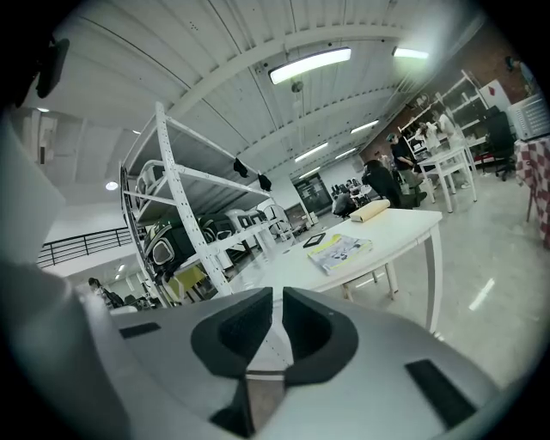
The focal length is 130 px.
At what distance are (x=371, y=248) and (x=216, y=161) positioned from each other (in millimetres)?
1459

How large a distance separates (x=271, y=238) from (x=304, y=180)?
3183mm

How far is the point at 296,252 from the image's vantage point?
0.794 m

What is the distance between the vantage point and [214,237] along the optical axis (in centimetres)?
81.5

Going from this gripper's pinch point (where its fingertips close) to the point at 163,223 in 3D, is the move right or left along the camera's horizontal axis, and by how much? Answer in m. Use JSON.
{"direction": "left", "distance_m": 0.558}

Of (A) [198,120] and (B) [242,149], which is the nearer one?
(A) [198,120]

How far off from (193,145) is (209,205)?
570 millimetres

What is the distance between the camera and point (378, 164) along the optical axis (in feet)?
4.050

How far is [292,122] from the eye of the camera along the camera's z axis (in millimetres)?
2547

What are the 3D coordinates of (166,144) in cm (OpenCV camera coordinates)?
(-54.0, -38.0, 46.1)

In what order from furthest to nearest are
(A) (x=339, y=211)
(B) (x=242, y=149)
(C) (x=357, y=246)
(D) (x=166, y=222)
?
(A) (x=339, y=211) > (B) (x=242, y=149) > (D) (x=166, y=222) > (C) (x=357, y=246)

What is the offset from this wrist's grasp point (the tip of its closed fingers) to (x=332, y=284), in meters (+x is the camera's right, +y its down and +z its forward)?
(0.169, 0.128, 0.238)

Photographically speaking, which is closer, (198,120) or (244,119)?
(198,120)

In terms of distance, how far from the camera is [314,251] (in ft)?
1.995

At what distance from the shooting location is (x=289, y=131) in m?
2.711

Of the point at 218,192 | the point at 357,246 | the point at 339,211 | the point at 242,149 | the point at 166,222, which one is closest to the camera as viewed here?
the point at 357,246

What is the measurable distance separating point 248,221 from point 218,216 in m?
0.441

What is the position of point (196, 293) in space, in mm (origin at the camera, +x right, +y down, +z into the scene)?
(-1459, 1282, 1955)

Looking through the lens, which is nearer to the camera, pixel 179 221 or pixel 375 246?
pixel 375 246

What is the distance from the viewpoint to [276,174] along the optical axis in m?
4.623

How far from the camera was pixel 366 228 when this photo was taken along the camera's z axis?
0.561 meters

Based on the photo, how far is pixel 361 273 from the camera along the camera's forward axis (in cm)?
32.9

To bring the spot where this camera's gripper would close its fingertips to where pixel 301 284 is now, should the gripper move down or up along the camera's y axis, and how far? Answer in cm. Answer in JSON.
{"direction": "down", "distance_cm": 15.8}

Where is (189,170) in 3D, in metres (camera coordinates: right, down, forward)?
(-0.450, -0.268, 0.567)

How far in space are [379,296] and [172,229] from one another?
5.009 feet

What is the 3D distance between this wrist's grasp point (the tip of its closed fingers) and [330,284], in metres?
0.318

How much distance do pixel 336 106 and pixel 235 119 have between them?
2.399 metres
